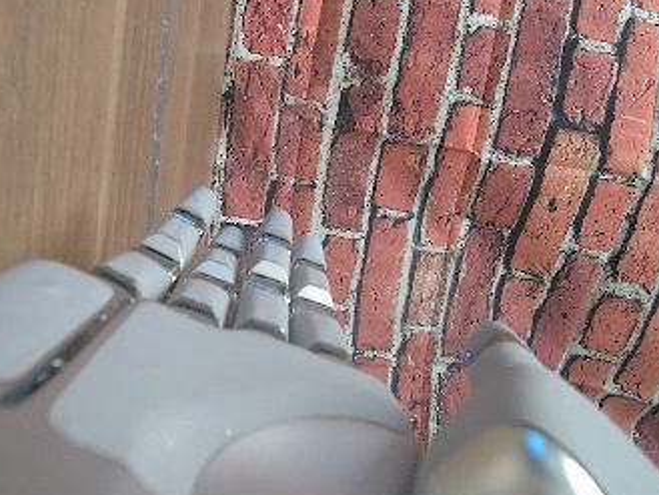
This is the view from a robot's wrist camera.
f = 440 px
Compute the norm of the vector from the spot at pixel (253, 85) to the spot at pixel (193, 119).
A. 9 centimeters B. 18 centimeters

B

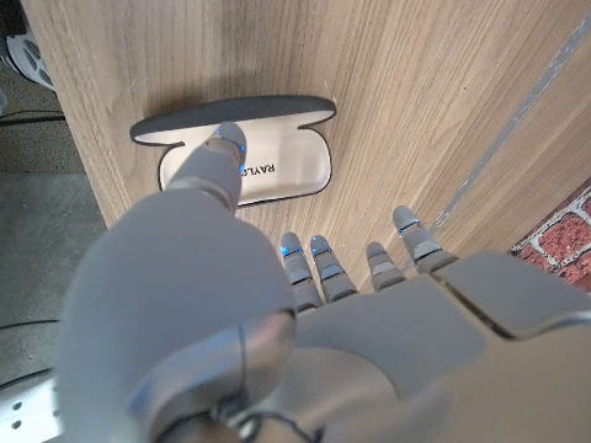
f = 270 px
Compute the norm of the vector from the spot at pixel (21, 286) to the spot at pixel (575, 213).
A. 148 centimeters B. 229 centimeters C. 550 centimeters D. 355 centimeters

A

